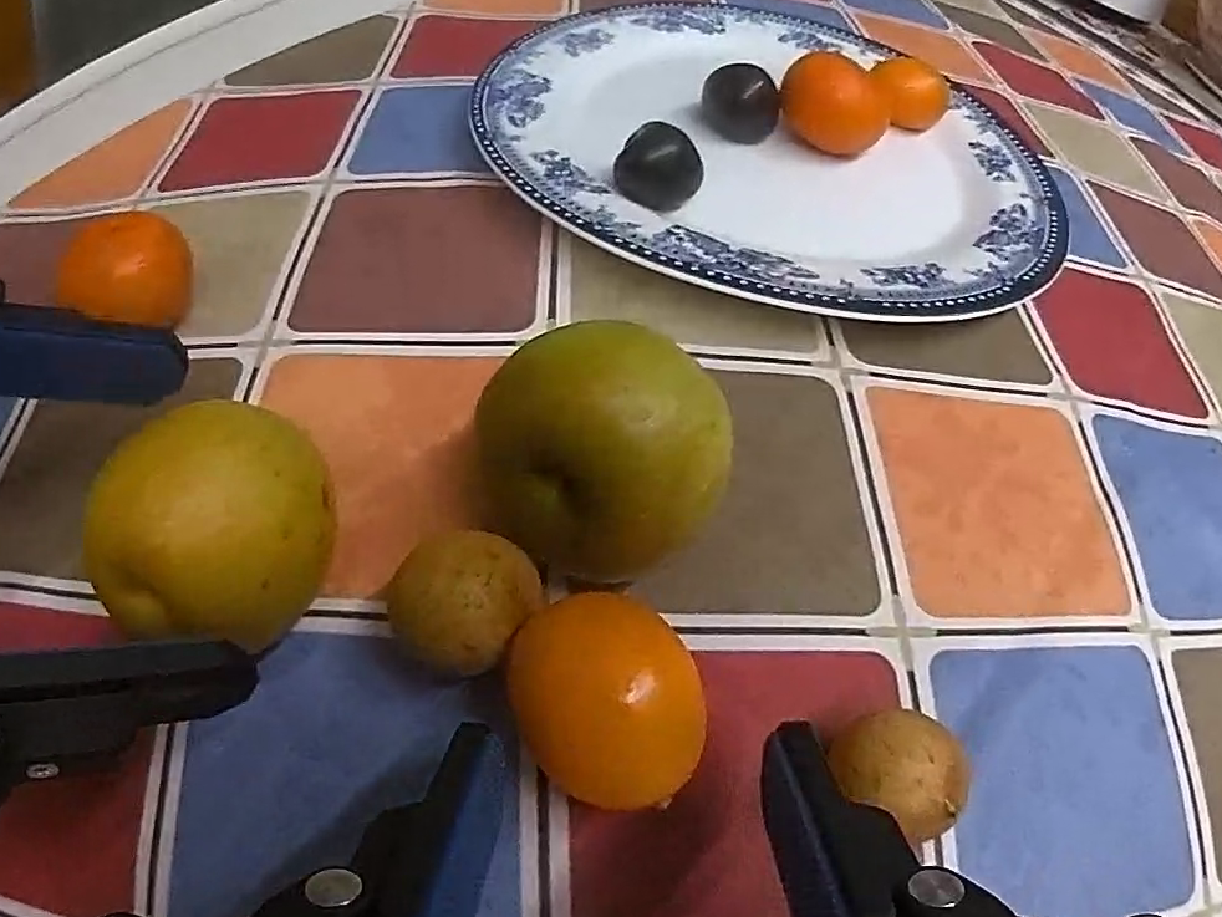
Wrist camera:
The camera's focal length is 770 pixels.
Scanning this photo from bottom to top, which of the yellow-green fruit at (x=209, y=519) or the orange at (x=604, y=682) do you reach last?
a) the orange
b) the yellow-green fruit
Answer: b) the yellow-green fruit
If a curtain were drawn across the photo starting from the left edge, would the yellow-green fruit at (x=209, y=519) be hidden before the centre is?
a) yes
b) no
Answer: a) yes
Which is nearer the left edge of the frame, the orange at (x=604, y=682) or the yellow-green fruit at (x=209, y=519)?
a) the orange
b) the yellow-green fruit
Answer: b) the yellow-green fruit
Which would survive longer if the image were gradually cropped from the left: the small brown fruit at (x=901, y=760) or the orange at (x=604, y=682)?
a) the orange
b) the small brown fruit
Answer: b) the small brown fruit
